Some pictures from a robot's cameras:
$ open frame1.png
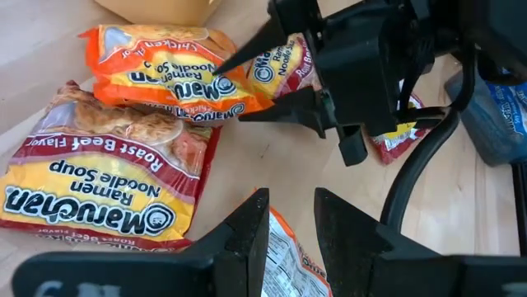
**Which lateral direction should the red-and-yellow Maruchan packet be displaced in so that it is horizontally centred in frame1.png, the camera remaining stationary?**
right

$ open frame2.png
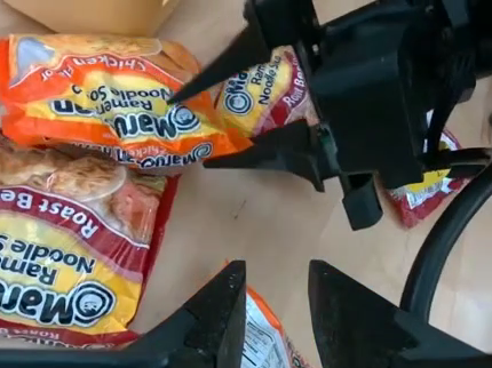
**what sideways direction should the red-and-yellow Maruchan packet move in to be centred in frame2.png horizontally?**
right

